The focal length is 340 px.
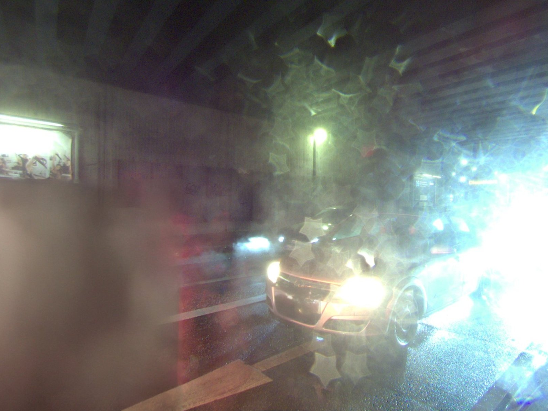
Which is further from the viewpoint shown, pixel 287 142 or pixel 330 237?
pixel 287 142

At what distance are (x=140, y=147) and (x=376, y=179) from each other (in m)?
14.2

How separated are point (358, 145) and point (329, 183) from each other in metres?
3.27

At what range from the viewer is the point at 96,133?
1007cm

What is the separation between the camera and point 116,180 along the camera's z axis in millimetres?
10470

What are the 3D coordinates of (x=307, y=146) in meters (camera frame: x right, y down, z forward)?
(1.58, -2.71, 16.24)

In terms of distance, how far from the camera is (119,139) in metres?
10.5

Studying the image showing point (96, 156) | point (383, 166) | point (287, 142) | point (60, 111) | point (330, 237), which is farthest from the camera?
point (383, 166)

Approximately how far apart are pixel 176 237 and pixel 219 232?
2013 millimetres

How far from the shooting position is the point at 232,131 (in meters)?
13.4

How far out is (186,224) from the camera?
1212 cm

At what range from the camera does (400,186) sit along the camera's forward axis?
73.9 feet

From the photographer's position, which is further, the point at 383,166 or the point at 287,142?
the point at 383,166

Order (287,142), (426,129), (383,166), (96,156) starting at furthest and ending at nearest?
(383,166)
(426,129)
(287,142)
(96,156)

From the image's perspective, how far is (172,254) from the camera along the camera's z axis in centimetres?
836

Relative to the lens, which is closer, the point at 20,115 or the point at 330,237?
the point at 330,237

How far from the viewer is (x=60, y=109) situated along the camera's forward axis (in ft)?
31.0

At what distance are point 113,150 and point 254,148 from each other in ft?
18.1

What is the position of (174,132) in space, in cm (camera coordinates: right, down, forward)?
(-344, -244, 1172)

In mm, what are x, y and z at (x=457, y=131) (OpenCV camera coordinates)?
(10019, -3910, 18577)

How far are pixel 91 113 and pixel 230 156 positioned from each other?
5017 millimetres

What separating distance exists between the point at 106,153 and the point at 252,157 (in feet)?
18.4

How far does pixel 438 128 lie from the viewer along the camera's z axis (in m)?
18.6
